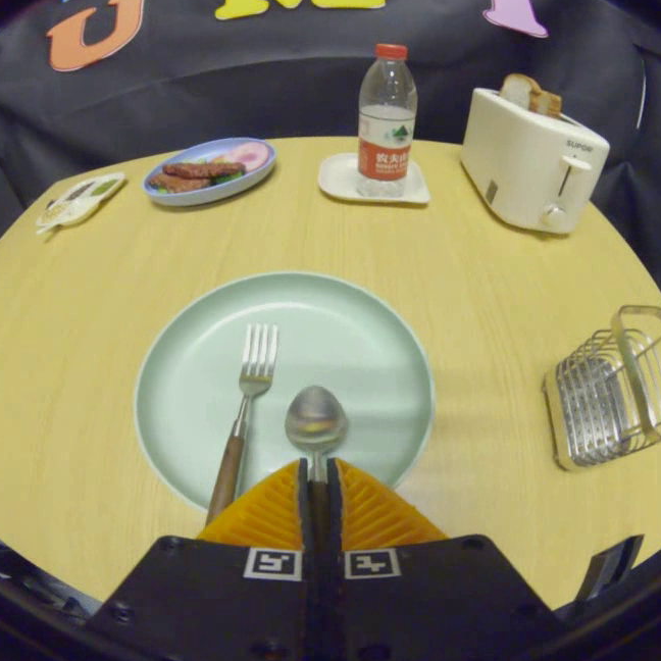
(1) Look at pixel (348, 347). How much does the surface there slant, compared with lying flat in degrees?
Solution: 5°.
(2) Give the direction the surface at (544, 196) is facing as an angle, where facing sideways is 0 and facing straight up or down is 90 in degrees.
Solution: 0°.
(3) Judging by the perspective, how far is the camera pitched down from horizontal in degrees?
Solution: 58°.
